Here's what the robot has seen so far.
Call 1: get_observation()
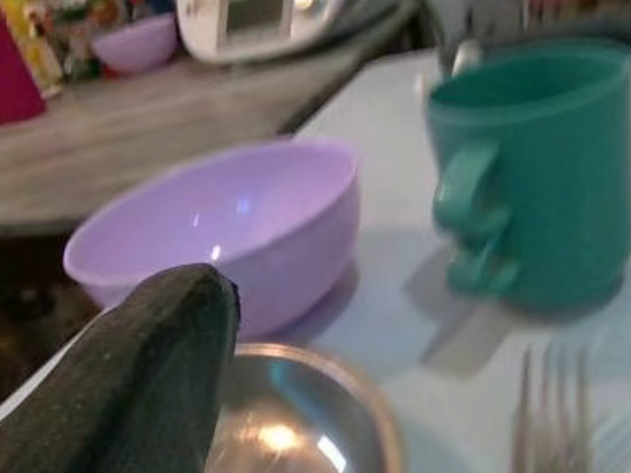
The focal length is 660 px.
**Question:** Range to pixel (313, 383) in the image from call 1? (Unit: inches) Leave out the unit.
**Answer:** 9.0

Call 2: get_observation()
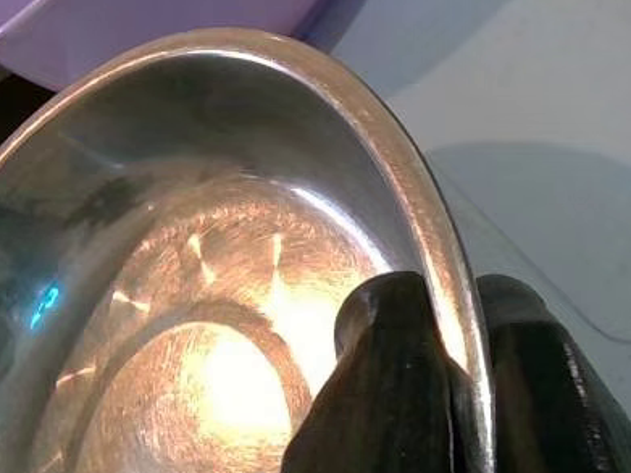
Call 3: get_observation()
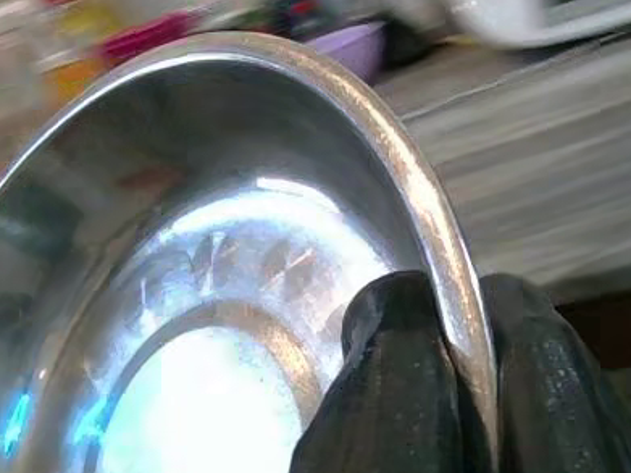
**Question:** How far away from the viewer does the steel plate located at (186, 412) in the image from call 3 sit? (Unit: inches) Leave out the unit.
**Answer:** 5.9

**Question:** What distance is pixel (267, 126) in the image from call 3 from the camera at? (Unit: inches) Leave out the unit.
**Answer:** 5.4

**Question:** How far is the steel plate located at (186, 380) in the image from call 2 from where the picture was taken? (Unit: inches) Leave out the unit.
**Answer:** 5.8

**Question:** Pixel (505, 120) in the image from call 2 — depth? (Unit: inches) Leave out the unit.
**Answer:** 5.5

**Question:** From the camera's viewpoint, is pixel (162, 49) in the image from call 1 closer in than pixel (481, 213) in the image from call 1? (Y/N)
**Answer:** N

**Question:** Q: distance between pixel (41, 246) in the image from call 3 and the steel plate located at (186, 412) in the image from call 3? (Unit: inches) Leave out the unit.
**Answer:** 2.3

